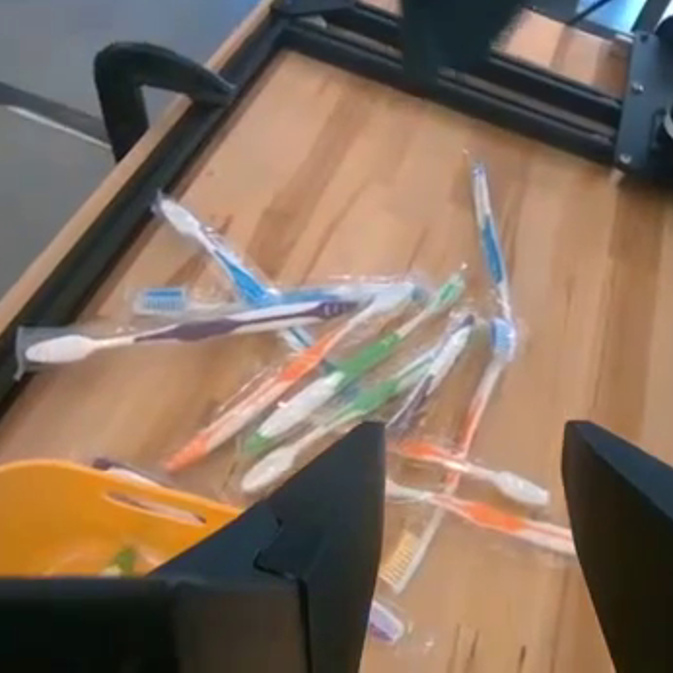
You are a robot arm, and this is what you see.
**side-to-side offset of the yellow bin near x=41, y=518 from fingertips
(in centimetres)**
left by 18.6

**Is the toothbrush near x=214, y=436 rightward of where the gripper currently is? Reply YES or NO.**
NO

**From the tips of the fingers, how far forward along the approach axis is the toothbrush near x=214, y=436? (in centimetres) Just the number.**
21.0

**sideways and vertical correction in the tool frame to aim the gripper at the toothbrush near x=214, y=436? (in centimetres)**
left by 12.9, down by 12.0

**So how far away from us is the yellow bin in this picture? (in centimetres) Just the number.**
28.3

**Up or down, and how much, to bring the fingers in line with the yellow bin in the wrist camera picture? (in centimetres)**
down by 12.2

